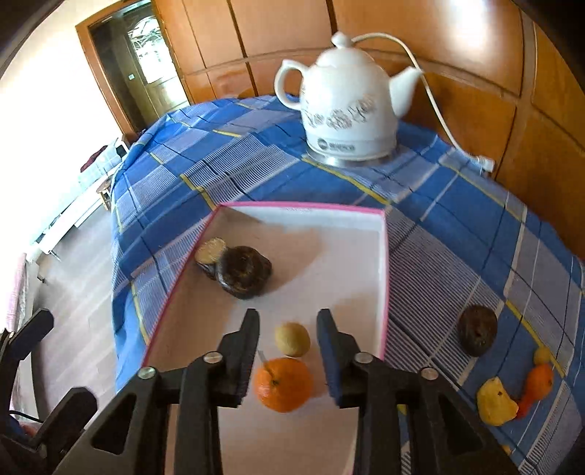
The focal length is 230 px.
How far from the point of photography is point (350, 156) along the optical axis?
0.288 meters

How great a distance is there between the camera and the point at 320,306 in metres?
0.190

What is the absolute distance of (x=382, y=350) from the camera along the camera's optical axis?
0.442 ft

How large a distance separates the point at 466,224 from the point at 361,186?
146mm

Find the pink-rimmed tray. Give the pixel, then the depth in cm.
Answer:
[384,270], 17.2 cm

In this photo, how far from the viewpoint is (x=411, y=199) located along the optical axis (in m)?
0.242

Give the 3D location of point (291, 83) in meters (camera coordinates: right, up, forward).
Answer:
(0.011, 0.489, 0.502)

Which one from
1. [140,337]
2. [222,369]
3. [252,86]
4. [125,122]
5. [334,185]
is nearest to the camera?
[222,369]

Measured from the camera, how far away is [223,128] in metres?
0.500

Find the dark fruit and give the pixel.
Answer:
(477,331)

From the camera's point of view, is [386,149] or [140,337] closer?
[140,337]

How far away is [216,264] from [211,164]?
0.800 feet

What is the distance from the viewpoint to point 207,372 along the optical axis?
67mm

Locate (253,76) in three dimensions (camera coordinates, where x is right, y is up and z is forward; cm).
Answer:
(-11.5, 60.3, 57.7)

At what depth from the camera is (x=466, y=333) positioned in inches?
5.31

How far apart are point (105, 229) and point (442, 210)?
2.033m

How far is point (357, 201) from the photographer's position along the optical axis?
25.6 cm

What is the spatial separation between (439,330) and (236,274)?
0.621 feet

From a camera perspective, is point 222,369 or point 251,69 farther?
point 251,69
